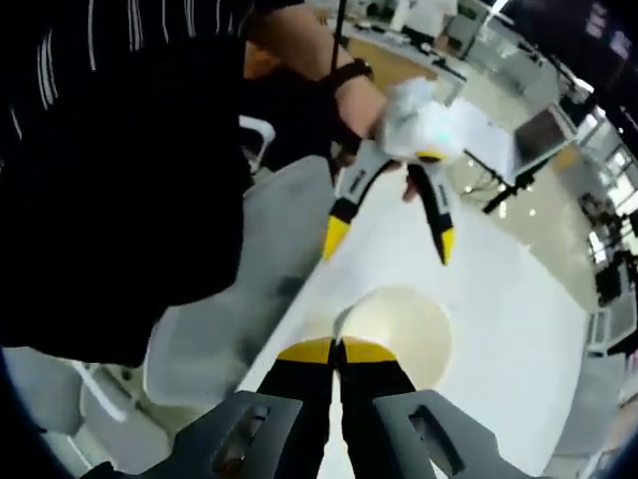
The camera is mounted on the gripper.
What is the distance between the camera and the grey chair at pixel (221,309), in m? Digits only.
0.298
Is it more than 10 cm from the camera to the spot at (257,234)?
Yes
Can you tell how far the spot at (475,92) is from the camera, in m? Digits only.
2.772
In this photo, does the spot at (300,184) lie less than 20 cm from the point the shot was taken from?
No
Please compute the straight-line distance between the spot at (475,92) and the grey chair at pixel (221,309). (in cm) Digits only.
475.5
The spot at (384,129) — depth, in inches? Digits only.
7.3
